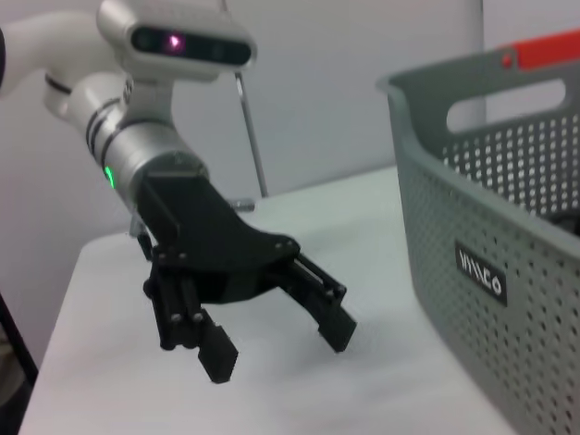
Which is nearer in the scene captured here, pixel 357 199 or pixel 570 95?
pixel 570 95

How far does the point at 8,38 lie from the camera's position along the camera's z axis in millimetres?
404

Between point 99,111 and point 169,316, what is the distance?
179 millimetres

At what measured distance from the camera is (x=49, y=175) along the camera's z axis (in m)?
0.721

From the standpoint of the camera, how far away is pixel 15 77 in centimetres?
41.8

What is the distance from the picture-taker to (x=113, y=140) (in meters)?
0.389

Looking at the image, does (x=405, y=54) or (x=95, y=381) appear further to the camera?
(x=405, y=54)

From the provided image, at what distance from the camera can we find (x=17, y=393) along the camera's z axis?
1502 mm

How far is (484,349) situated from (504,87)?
0.790 feet

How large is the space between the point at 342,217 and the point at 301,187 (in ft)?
0.455

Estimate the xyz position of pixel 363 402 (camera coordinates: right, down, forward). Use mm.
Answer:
(51, 128, 390)

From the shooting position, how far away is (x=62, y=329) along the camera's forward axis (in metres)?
0.555

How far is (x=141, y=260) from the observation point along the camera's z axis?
2.193ft

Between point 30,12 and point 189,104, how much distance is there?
0.659 ft

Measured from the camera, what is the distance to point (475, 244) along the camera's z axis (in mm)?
319

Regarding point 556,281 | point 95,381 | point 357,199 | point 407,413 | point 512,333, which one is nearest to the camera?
point 556,281

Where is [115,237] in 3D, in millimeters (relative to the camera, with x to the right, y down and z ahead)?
(-231, 26, 747)

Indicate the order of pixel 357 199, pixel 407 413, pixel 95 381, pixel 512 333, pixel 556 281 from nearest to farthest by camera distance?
pixel 556 281 → pixel 512 333 → pixel 407 413 → pixel 95 381 → pixel 357 199

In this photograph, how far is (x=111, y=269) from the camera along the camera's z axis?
0.660 metres

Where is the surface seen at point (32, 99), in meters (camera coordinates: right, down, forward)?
(-0.306, -0.141, 0.678)

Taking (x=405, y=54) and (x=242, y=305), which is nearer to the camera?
(x=242, y=305)

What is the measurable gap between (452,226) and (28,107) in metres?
0.550

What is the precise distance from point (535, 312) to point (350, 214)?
0.409 metres
